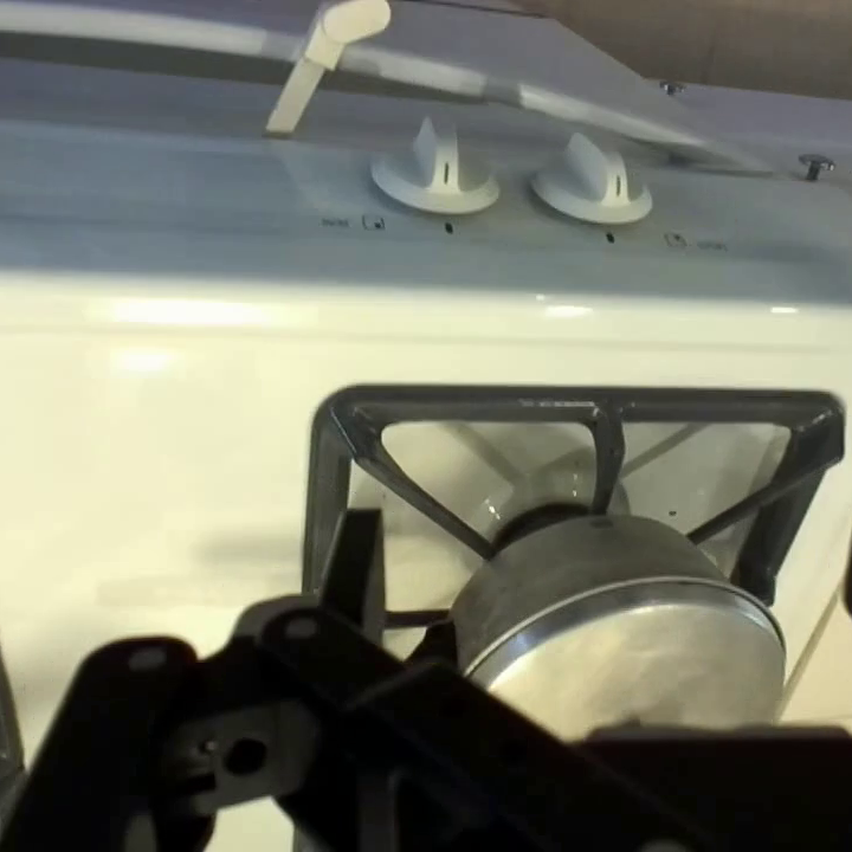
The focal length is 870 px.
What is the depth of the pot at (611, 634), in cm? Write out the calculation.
Real size ≈ 13.3 cm
Edge pixels: (457, 637), (769, 613)
Size in the image = sqrt((769 - 457)^2 + (637 - 613)^2) = 313 px
Distance = focal length * real size / size in the image = 870 * 13.3 / 313 = 37.0 cm
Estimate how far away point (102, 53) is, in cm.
45.1
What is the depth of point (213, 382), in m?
0.354
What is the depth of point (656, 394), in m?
0.402
